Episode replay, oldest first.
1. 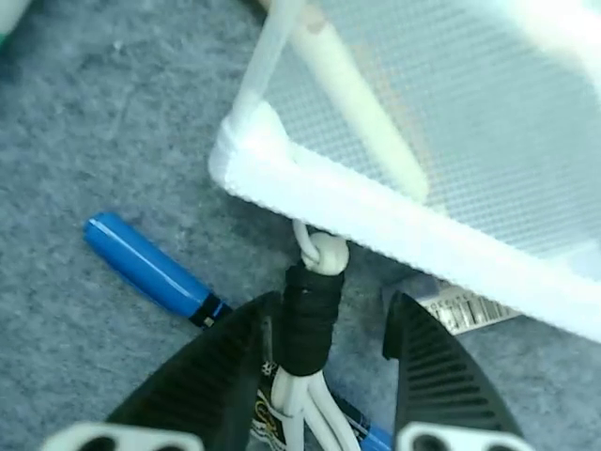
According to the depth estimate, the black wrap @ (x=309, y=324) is 11.1 centimeters from the camera.
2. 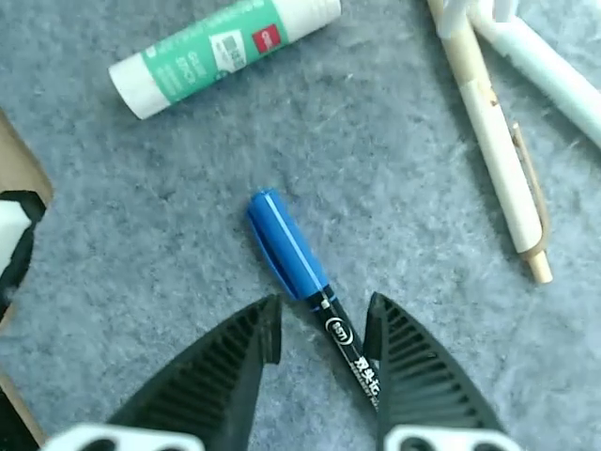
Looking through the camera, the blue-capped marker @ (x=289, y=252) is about 14.7 centimeters away.
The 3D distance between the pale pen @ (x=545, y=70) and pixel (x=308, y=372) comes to 13.8 centimeters.
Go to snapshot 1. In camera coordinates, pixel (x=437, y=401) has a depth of 8.8 centimeters.
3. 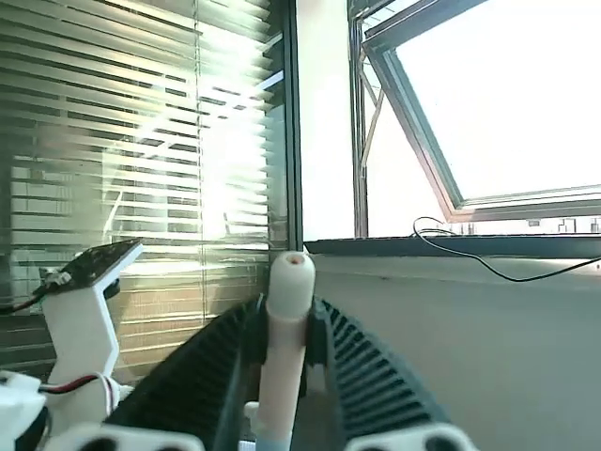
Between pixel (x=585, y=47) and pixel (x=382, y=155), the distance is 41.6 centimeters.
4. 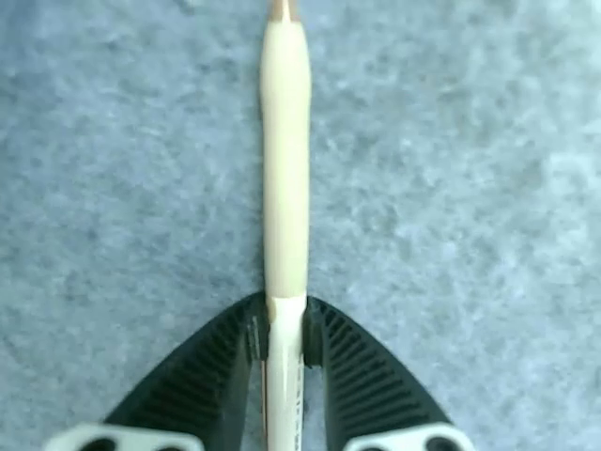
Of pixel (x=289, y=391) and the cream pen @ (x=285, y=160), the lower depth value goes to the cream pen @ (x=285, y=160).
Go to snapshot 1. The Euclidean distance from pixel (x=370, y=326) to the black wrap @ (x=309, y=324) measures 3.5 centimeters.
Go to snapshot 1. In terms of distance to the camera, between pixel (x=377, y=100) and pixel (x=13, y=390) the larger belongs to pixel (x=13, y=390).
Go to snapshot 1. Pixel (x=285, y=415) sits 11.6 centimeters from the camera.
